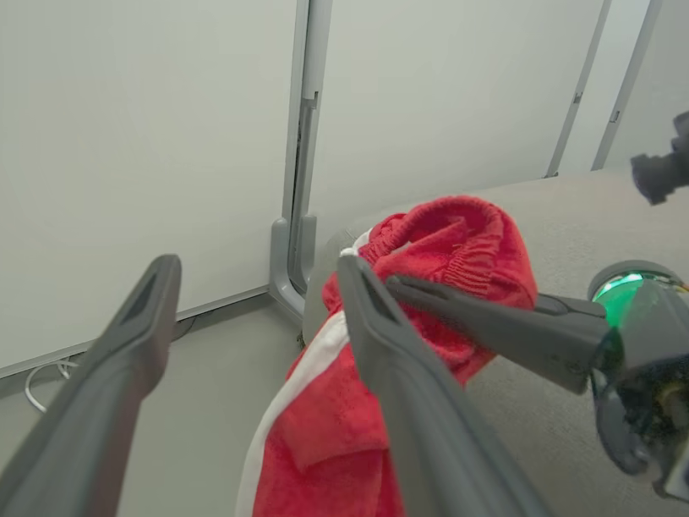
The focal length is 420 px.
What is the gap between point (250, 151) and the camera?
745mm

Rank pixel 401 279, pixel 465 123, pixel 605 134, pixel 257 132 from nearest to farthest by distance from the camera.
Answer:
pixel 401 279
pixel 257 132
pixel 465 123
pixel 605 134

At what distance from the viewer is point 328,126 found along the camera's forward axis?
33.21 inches

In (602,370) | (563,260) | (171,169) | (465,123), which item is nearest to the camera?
(602,370)

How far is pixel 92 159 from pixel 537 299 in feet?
2.034

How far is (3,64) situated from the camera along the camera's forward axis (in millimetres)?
440

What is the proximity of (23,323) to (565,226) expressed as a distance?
2.782 ft

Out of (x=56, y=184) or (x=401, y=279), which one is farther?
(x=56, y=184)

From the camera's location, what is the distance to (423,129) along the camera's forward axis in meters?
1.032

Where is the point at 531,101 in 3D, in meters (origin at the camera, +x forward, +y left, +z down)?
(1.281, -0.544, -0.462)

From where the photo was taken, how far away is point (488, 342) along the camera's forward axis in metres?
0.164

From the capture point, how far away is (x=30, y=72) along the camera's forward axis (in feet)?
1.518

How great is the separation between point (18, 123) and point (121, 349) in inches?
23.82

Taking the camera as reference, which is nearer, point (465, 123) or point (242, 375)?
point (242, 375)

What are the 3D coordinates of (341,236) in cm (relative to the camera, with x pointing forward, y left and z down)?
(64.4, 0.6, -3.4)

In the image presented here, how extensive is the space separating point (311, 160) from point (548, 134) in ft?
3.130

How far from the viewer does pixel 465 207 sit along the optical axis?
0.185 meters

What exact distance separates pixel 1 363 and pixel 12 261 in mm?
191

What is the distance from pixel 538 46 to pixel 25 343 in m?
1.406

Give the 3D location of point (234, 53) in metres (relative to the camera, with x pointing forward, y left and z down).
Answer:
(0.644, 0.180, -0.341)

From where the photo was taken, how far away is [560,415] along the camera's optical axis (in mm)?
398

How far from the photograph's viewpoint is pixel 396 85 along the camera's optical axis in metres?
0.911

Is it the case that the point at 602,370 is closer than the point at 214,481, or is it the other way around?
the point at 602,370
